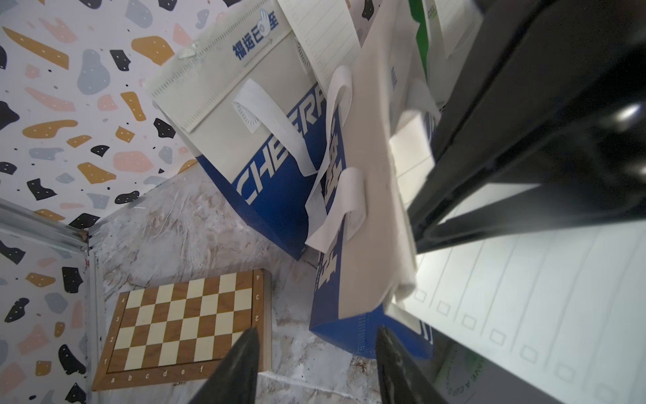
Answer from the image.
Question: What's the camera's distance to the point at <329, 246> in m? Roughly is fine.
Answer: 0.15 m

Question: Compute the depth of the point at <349, 225> in camera coordinates. [m] Roughly is fine.
Answer: 0.12 m

Question: Please report the distance between the lens and the point at <141, 329>. [m] Roughly is fine.
Answer: 0.32 m

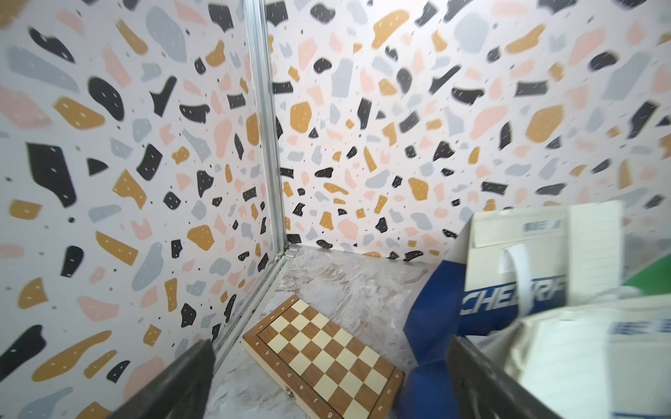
Question: What's the camera's distance to the point at <384, 147> in m? Roughly is fine.
Answer: 0.54 m

Question: Compute the depth of the point at <572, 361> in camera coordinates. [m] Roughly is fine.
Answer: 0.13 m

Question: Please report the distance between the lens and the point at <67, 193>. [m] Roughly is fine.
Answer: 0.24 m

